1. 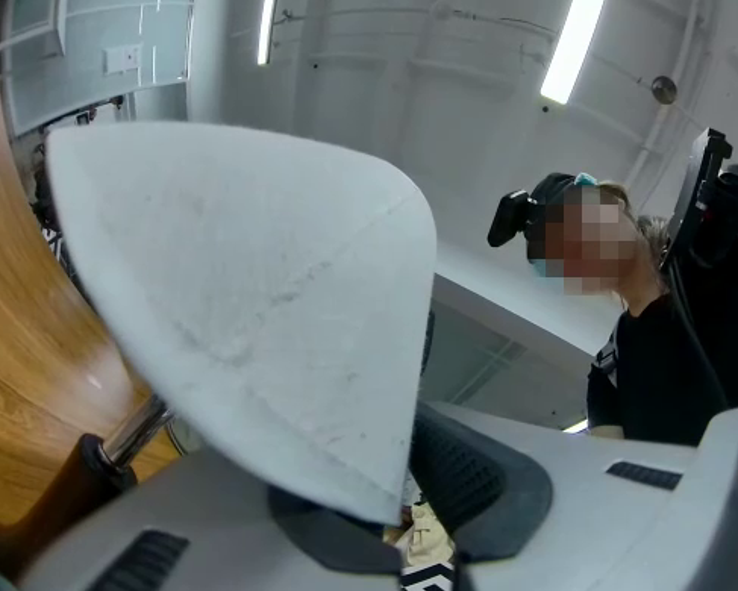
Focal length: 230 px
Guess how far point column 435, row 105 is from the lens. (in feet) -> 6.2
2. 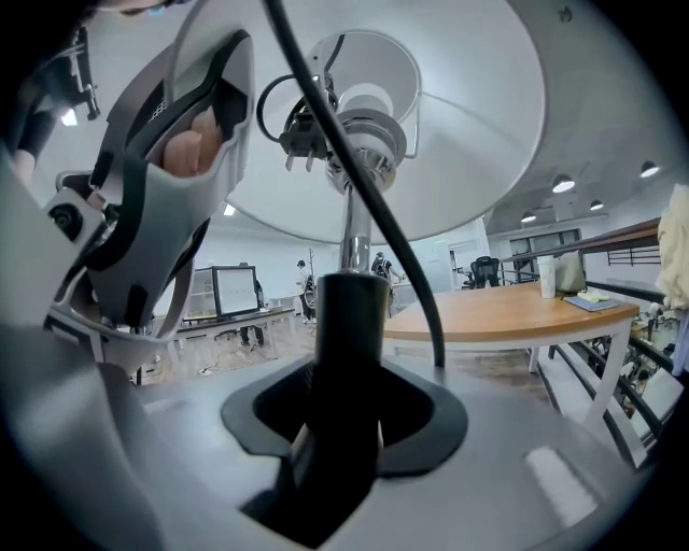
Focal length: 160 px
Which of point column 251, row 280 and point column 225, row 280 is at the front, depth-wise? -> point column 225, row 280
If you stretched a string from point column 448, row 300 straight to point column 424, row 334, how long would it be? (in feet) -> 1.9
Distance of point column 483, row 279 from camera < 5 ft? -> nope
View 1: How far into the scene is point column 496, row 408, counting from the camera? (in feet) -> 10.9
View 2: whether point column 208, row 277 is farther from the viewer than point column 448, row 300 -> yep
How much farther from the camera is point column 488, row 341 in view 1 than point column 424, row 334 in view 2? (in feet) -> 7.2
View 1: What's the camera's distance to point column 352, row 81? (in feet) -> 7.0
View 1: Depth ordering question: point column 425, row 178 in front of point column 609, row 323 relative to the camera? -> nope
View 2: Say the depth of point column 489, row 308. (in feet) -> 1.9
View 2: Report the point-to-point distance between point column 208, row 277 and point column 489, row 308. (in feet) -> 6.7
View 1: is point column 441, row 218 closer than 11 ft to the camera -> yep
